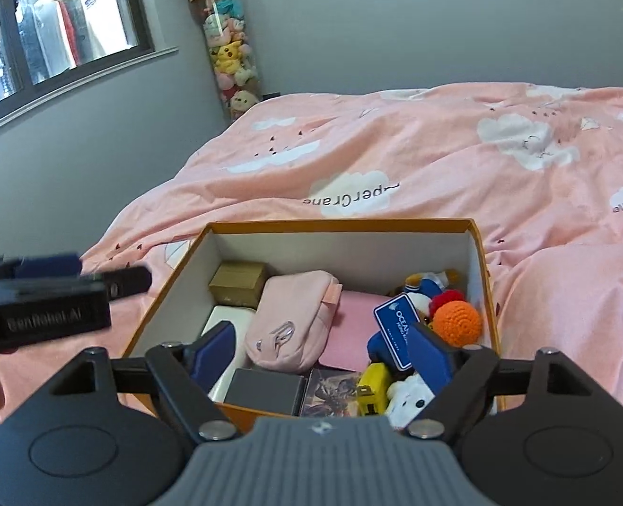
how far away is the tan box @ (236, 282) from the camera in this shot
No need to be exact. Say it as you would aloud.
three hundred ninety-eight millimetres
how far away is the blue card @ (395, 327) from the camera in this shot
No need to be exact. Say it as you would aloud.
two hundred ninety-one millimetres
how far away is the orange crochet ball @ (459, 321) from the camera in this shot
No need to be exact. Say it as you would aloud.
two hundred sixty-five millimetres
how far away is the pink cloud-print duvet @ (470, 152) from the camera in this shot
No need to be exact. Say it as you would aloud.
five hundred twenty-four millimetres
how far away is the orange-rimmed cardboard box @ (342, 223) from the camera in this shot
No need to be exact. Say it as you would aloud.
three hundred fifty-nine millimetres
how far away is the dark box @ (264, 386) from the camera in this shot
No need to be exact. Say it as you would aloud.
three hundred fifteen millimetres
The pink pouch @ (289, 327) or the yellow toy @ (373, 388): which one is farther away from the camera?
the pink pouch
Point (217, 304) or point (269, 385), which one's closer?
point (269, 385)
